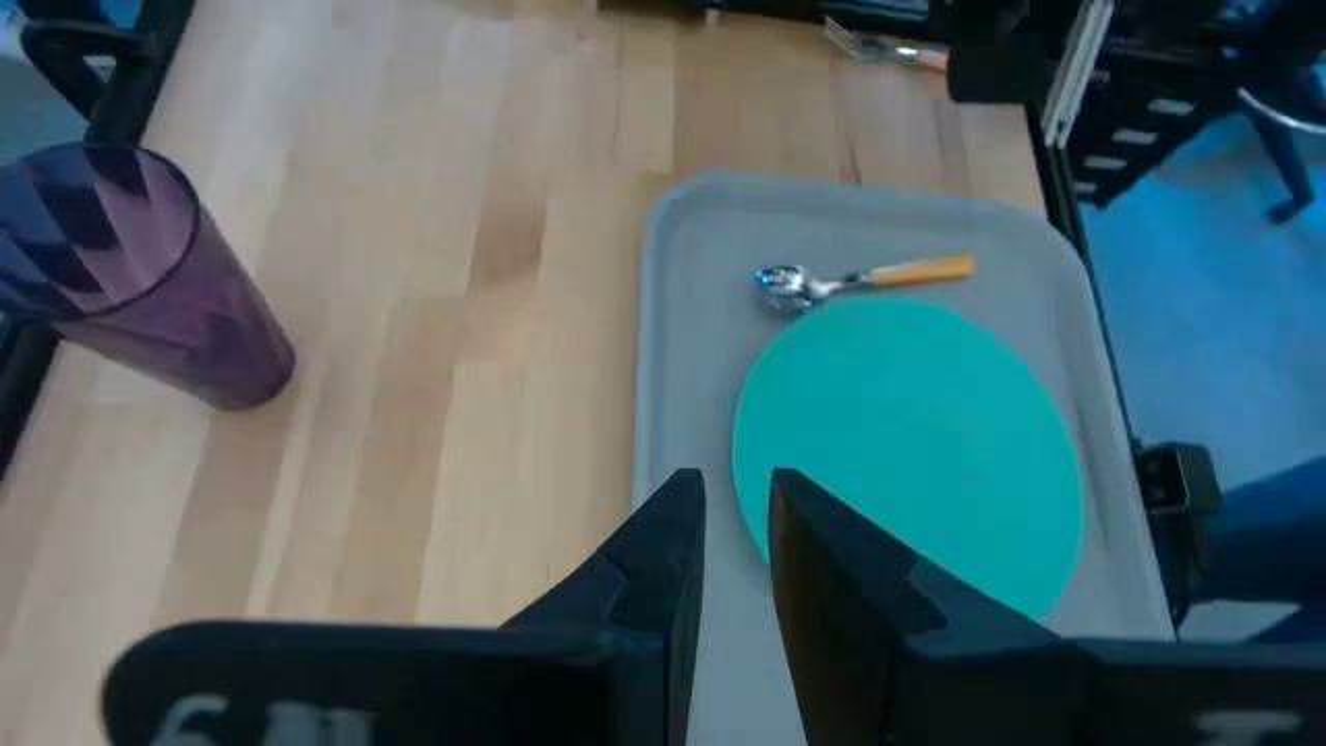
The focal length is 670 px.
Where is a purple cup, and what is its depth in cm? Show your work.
Location: (121, 270)
Endpoints: (108, 356), (188, 179)
Apparent size = sqrt((188 - 108)^2 + (356 - 179)^2) = 194 px
Actual size: about 9.1 cm
Depth = focal length * actual size / apparent size = 670 * 9.1 / 194 = 31.4 cm
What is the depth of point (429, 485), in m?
0.43
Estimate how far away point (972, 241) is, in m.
0.56
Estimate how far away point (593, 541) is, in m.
0.43
